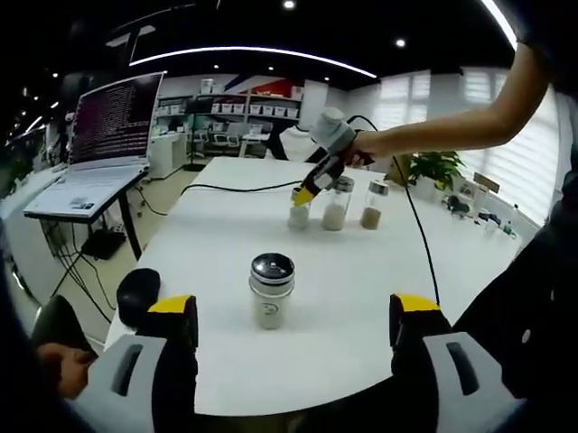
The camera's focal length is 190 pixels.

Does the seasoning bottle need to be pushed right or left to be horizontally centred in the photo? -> left
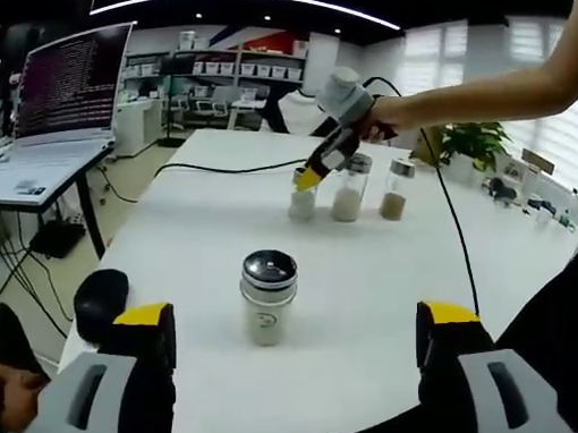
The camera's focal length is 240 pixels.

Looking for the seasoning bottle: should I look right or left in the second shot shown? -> right
